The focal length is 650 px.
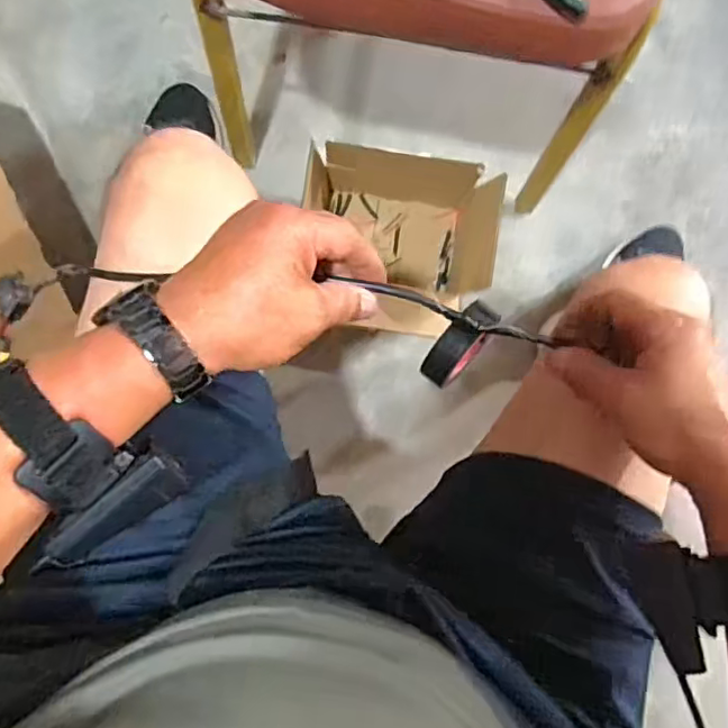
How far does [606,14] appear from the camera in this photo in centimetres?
48.2

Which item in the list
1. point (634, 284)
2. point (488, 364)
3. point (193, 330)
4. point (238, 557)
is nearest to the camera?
point (193, 330)

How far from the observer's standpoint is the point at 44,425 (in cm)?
28.6

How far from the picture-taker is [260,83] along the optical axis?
91.1 cm

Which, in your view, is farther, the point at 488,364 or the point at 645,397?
the point at 488,364

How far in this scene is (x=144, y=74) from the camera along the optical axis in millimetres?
891

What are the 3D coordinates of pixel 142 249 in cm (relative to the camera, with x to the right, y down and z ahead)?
(-14.4, -7.5, 42.9)

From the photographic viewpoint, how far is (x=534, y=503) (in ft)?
1.517

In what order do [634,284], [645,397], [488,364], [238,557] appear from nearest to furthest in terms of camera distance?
1. [645,397]
2. [238,557]
3. [634,284]
4. [488,364]

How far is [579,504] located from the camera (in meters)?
0.437

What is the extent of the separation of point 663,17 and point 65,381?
1037 mm

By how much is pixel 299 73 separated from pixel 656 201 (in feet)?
1.797

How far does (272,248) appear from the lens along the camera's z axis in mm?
319

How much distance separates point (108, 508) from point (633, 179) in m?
0.861

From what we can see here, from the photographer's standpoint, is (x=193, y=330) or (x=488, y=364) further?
(x=488, y=364)

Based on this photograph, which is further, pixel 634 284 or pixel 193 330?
pixel 634 284

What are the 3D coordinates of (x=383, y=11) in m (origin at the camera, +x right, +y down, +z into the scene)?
(0.016, -0.267, 0.485)

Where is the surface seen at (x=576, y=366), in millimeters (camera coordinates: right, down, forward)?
(127, 1, 381)

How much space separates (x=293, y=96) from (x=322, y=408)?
446 millimetres

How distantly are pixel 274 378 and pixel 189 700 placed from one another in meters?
0.580

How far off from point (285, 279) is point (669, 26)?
93.9cm

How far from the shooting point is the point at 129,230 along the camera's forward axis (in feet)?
1.406

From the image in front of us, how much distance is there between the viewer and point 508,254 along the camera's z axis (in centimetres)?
91.0
